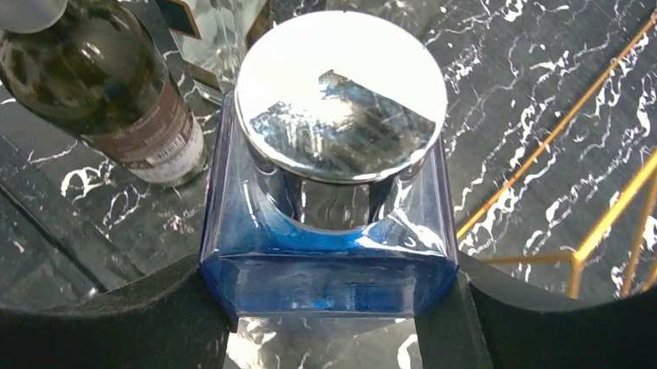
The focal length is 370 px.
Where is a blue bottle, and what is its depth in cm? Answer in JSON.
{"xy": [328, 246], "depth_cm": 7.8}
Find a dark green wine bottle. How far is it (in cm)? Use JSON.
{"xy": [81, 68], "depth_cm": 16.8}
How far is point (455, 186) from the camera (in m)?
0.41
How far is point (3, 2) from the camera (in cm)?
13.3
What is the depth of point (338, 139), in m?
0.07
